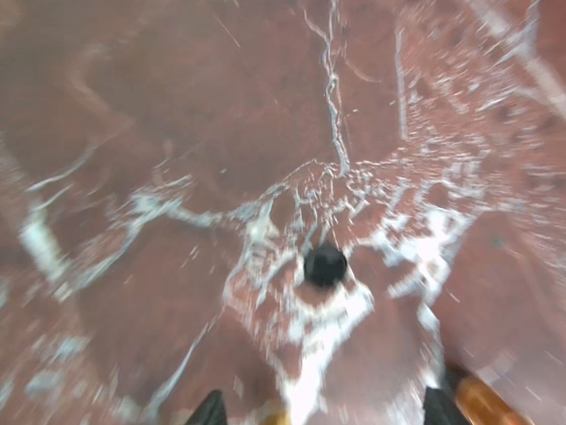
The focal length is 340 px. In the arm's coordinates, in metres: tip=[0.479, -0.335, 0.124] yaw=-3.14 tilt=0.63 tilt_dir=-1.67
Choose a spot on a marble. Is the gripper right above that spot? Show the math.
Marble: at (508, 98)
Spot straight below the gripper: (312, 334)
Offset right in the picture ≈ 0.122 m
Offset up in the picture ≈ 0.134 m
Picture right, in the arm's axes = (cos(yaw), sin(yaw)) = (cos(-3.14), sin(-3.14)) = (-1.000, -0.002)
Picture up, in the arm's axes = (-sin(yaw), cos(yaw)) = (0.002, -1.000)
Move = offset right · picture right + offset up · picture up = 0.122 · (-1.000, -0.002) + 0.134 · (0.002, -1.000) = (-0.122, -0.134) m
Goal = tip + move = (0.479, -0.335) + (-0.122, -0.134) = (0.357, -0.469) m
Distance to move = √((-0.122)² + (-0.134)²) = 0.181 m
Lined up (within 0.02 m)? 0.181 ≥ 0.02, so no
